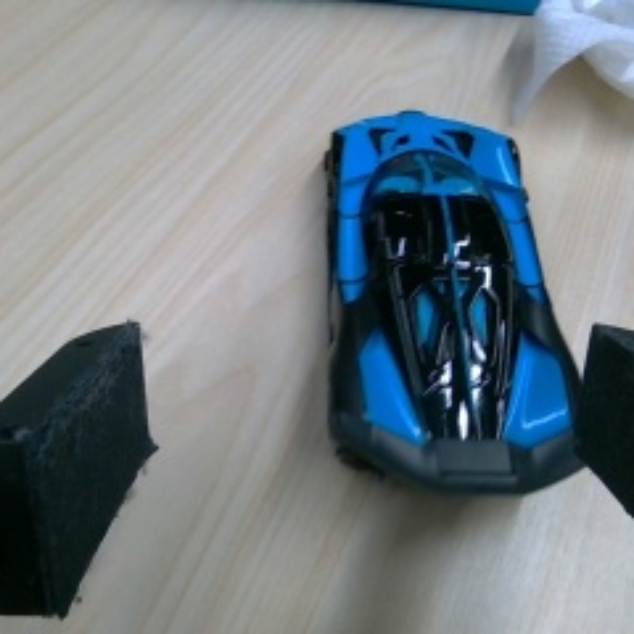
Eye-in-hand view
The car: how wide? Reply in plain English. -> The true width of the car is 6.2 centimeters.
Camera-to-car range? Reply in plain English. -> The z-distance from the camera to the car is 14.6 centimeters.
